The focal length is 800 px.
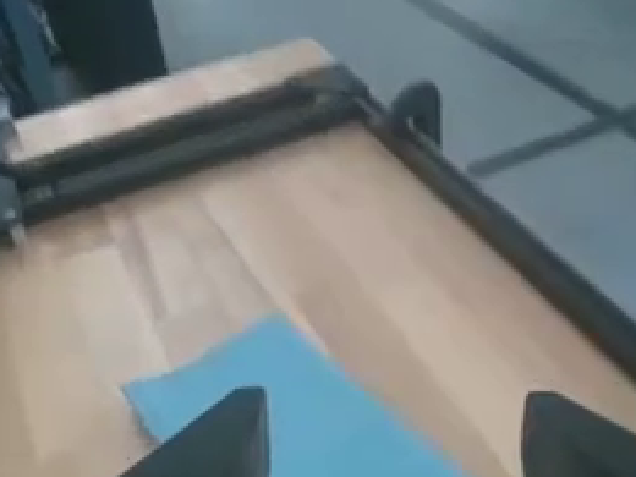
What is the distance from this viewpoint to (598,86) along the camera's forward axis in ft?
7.815

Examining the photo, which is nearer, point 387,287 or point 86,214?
point 387,287

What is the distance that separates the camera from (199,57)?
2.852m

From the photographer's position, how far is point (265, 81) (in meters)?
0.789

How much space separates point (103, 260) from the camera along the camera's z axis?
606 millimetres

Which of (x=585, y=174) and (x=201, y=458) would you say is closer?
(x=201, y=458)

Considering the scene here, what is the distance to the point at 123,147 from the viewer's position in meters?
0.706

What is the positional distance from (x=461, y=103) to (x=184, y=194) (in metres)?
1.850

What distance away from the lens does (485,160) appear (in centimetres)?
214.1

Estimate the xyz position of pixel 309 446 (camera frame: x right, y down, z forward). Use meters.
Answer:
(-0.005, 0.115, 0.431)

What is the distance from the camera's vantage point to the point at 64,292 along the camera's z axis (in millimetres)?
581

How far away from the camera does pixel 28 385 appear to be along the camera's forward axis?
0.508m

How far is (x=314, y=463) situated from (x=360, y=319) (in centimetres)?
12.6

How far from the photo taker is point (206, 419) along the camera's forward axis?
9.5cm

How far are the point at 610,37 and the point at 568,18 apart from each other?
203mm

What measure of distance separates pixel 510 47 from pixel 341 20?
2.120ft

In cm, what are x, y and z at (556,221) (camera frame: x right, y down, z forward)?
(56.5, -3.8, 190.0)

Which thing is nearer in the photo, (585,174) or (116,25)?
(585,174)

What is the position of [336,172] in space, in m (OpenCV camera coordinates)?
(0.015, -0.053, 0.667)

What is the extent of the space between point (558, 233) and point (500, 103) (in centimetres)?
64.1

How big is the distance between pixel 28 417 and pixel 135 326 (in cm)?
9.4

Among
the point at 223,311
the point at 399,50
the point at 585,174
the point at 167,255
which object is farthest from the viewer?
the point at 399,50

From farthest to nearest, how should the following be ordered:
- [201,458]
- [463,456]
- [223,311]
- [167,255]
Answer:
1. [167,255]
2. [223,311]
3. [463,456]
4. [201,458]
